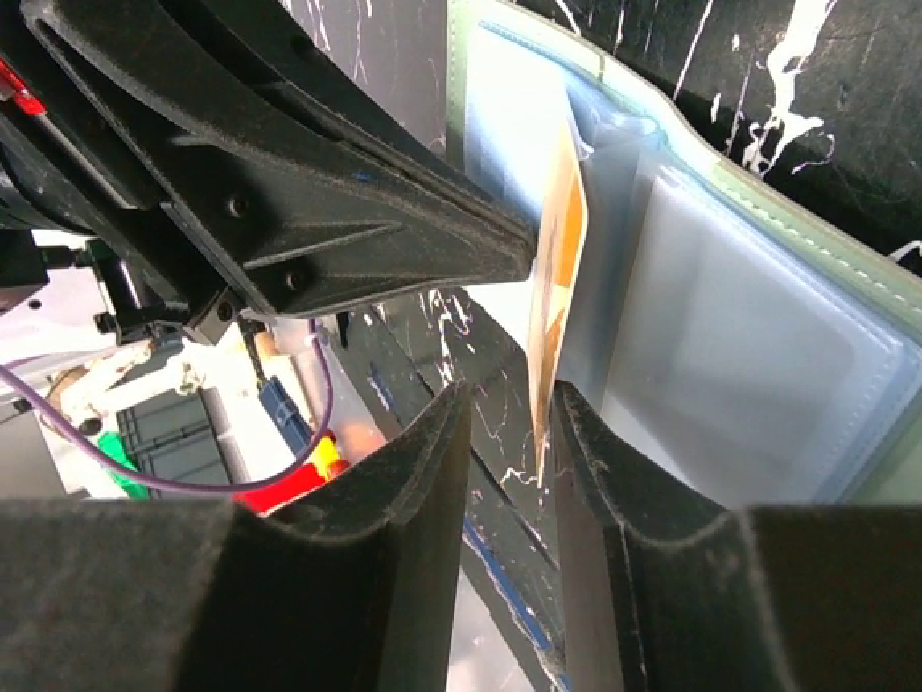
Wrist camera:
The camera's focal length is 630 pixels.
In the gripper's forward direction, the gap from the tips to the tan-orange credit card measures 27 mm.
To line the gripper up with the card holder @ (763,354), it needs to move 46 mm to the right.
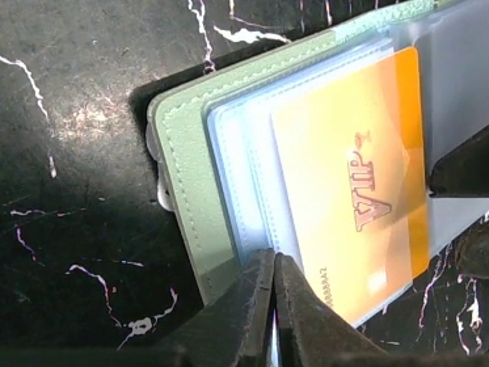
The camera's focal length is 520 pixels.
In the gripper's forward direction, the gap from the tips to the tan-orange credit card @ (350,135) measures 29 mm.
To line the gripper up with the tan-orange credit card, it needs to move 23 mm to the right.
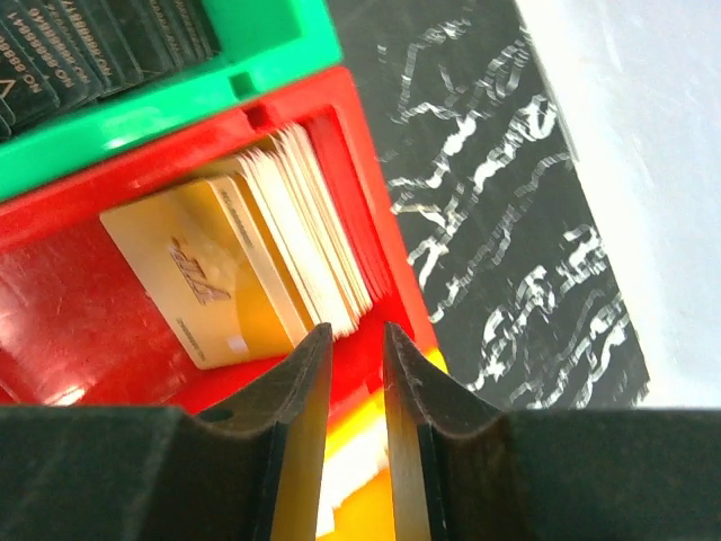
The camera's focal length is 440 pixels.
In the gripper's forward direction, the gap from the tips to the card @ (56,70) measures 69 mm.
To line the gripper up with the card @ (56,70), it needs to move 103 mm to the left.
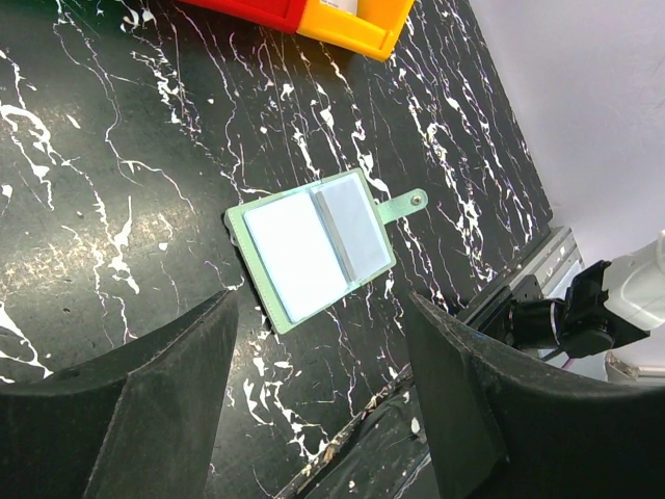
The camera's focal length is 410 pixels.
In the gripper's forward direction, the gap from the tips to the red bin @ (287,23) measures 290 mm.
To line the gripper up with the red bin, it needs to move 31 mm to the left.
